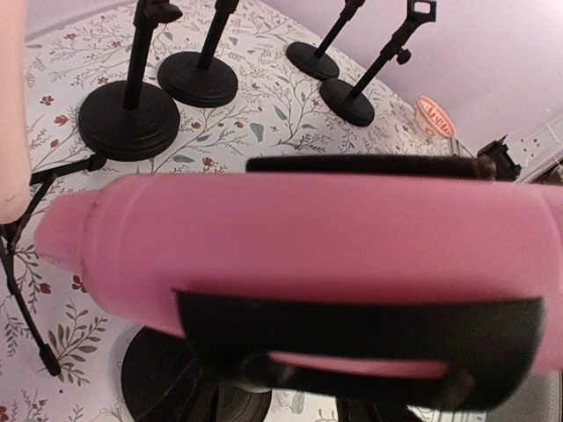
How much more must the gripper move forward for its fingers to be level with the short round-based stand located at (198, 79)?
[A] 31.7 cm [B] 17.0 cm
[A] 31.7 cm
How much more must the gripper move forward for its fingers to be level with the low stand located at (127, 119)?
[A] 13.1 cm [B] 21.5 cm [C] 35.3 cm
[B] 21.5 cm
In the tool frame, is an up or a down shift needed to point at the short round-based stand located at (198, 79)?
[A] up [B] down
[A] up
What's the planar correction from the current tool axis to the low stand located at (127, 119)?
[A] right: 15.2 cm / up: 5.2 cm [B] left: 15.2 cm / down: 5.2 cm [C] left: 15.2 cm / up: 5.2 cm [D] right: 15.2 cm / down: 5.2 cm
[C] left: 15.2 cm / up: 5.2 cm
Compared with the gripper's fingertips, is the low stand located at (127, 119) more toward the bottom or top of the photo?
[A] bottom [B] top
[B] top
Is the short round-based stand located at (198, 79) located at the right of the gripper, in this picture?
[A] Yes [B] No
[B] No
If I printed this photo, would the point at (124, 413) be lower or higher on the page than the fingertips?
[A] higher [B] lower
[B] lower
